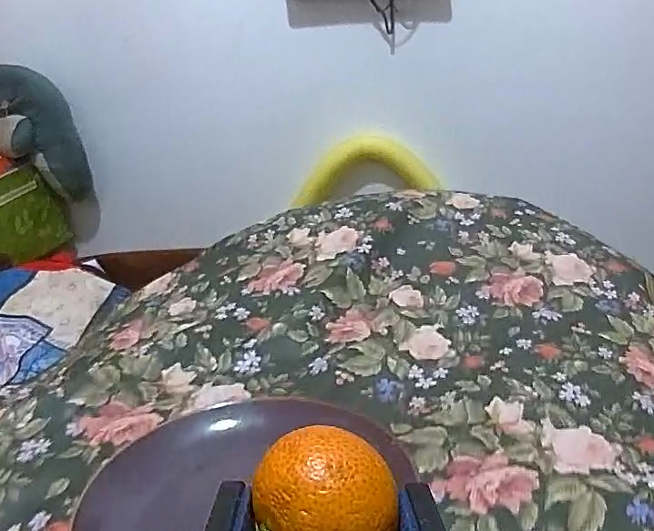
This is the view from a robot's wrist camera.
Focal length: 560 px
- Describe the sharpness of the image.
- The image is somewhat soft and grainy, with fine details smeared.
- Find the depth of the flowery dark-green bedspread at (518,326). Give it in mm.
- about 477 mm
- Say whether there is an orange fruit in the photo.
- Yes, there is an orange fruit at the bottom of the photo.
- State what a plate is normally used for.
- A plate is normally used for holding or serving food.
- From the camera, how far is the dark purple round plate at (154,490)? Give it in mm.
- about 306 mm
- Based on this photo, what's the distance between the dark purple round plate at (154,490) and the flowery dark-green bedspread at (518,326)? Give it in mm.
- about 333 mm
- I want to know how far the surface at (6,298) is from the camera. Give it in mm.
- about 989 mm
